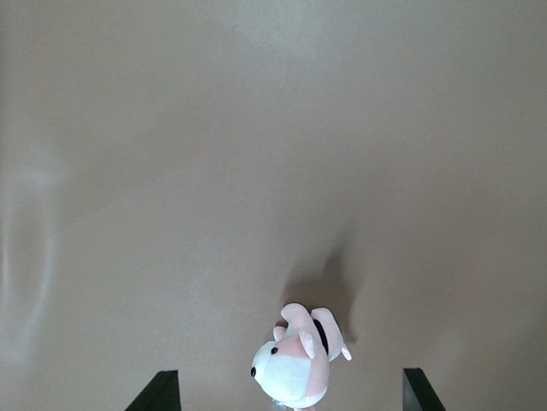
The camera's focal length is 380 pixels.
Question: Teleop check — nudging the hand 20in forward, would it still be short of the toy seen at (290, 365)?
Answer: No.

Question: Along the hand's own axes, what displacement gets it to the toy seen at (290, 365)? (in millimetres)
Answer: It's 21mm left, 161mm down and 350mm forward.

